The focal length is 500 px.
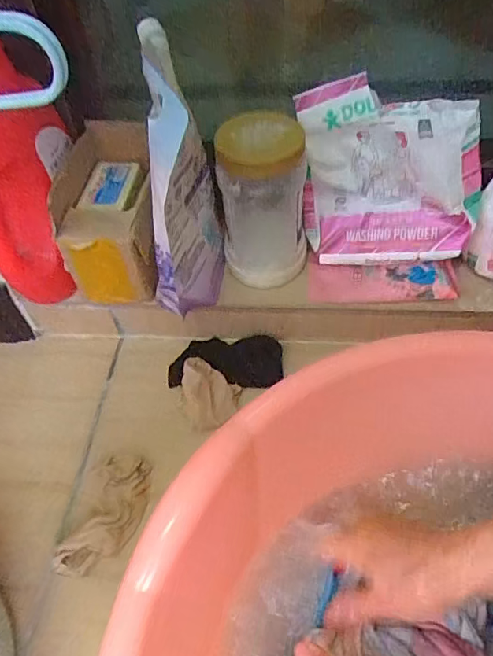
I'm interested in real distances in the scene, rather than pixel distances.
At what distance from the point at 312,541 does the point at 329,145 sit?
40.5 centimetres

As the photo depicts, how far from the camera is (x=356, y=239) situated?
1.939 feet

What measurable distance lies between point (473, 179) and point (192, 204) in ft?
0.978

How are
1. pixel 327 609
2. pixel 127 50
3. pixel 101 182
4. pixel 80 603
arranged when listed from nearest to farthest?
pixel 327 609 < pixel 80 603 < pixel 127 50 < pixel 101 182

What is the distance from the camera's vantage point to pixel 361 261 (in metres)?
0.590

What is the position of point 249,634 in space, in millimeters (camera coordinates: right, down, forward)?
(2, 235, 383)

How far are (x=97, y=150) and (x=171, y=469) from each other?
0.391m

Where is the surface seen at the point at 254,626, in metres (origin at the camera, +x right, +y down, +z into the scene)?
(0.006, 0.230, 0.386)

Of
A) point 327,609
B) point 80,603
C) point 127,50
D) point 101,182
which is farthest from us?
point 101,182

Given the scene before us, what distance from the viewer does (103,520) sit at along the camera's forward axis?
1.605 ft

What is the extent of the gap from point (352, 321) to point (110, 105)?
37.8cm

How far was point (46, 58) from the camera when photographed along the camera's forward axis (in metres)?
0.378

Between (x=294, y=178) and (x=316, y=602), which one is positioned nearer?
(x=316, y=602)

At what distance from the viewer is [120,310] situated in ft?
2.079

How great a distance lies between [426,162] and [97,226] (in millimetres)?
355

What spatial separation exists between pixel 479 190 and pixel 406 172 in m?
0.078

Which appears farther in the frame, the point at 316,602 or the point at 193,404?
the point at 193,404

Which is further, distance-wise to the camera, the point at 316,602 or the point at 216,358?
the point at 216,358

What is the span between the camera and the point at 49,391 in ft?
2.059

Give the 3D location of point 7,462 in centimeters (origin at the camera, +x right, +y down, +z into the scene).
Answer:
(-27.1, 15.2, 56.9)

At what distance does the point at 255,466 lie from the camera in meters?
0.378

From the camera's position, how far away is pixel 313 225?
616 millimetres

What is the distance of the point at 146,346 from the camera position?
0.658m
